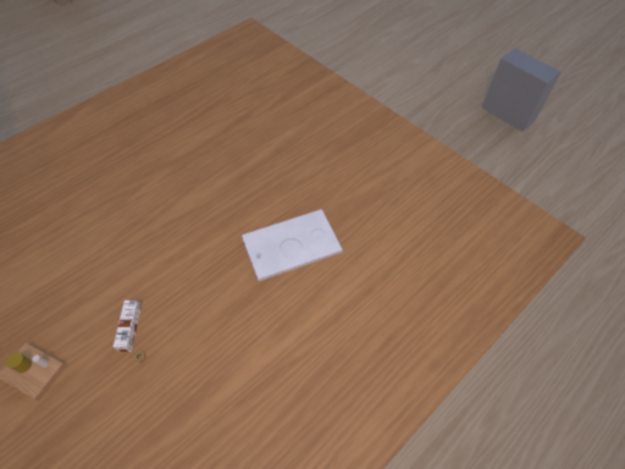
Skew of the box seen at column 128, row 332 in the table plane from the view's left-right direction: 89 deg
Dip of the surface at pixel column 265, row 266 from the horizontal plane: 0 deg
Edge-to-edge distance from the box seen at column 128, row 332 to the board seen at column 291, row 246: 0.179 m
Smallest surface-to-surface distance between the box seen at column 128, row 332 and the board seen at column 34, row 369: 0.072 m
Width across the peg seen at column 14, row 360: 0.021 m
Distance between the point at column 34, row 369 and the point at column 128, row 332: 0.132 m
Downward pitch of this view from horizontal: 56 deg
